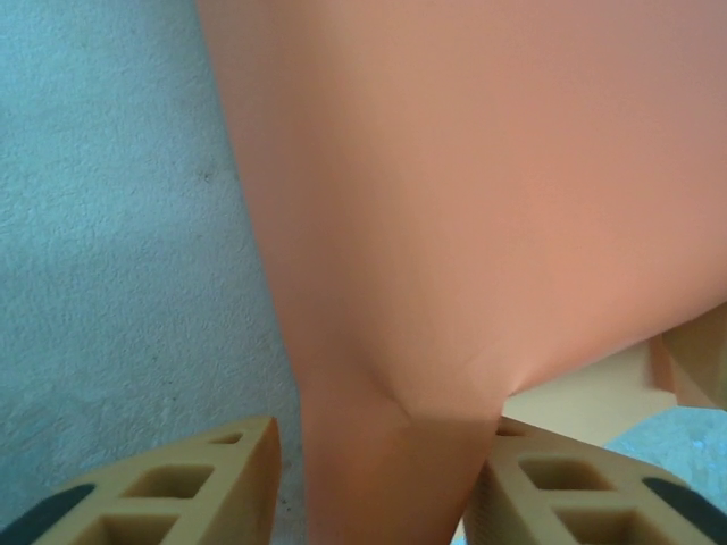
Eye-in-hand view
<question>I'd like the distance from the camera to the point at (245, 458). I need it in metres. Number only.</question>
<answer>0.07</answer>
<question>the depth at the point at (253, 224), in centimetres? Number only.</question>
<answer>12</answer>
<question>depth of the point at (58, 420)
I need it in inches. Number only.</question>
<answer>4</answer>
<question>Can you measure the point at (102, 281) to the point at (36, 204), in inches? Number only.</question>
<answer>1</answer>
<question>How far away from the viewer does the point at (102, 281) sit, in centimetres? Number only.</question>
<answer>11</answer>
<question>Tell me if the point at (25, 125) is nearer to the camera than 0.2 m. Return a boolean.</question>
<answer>true</answer>
